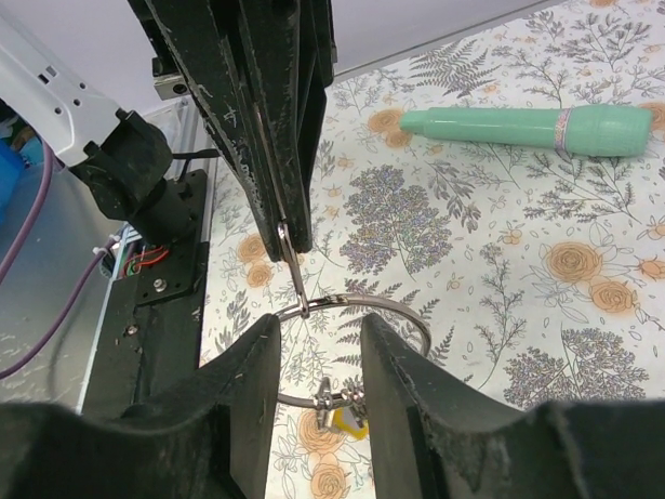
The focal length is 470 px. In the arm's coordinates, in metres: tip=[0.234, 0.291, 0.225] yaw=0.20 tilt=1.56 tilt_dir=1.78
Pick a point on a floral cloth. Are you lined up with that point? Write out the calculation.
Floral cloth: pixel (580, 267)
Going straight down, the gripper lands at: (427, 490)
Offset right in the image ≈ 0.141 m
Offset up in the image ≈ 0.151 m
Image right, in the arm's axes = (cos(yaw), sin(yaw)) = (cos(0.20), sin(0.20)) = (0.980, 0.199)
Image up, in the arm's axes = (-sin(yaw), cos(yaw)) = (-0.199, 0.980)
Move = offset right × image right + offset up × image up = 0.141 × (0.980, 0.199) + 0.151 × (-0.199, 0.980) = (0.108, 0.176) m
Target = tip + move = (0.234, 0.291) + (0.108, 0.176) = (0.342, 0.467) m
Length of the move = √(0.108² + 0.176²) = 0.206 m
Lined up (within 0.02 m)? 0.206 ≥ 0.02, so no
